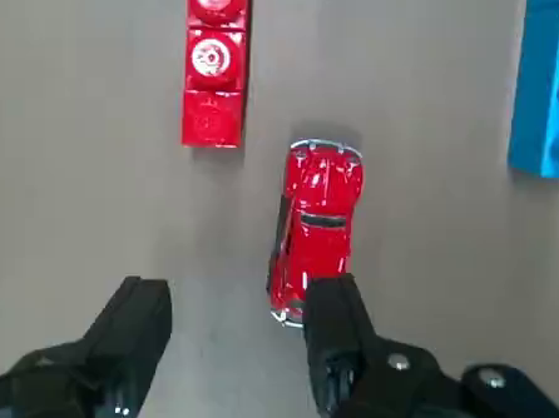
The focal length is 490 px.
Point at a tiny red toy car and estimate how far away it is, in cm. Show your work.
Position in the image: (322, 184)
Edges: (277, 228), (350, 240)
Size in the image = sqrt((350 - 277)^2 + (240 - 228)^2) = 74 px
True size: about 4.3 cm
Depth = focal length * true size / size in the image = 490 * 4.3 / 74 = 28.5 cm
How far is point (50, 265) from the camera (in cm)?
30.3
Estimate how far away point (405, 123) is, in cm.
29.7
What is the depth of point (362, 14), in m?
0.289
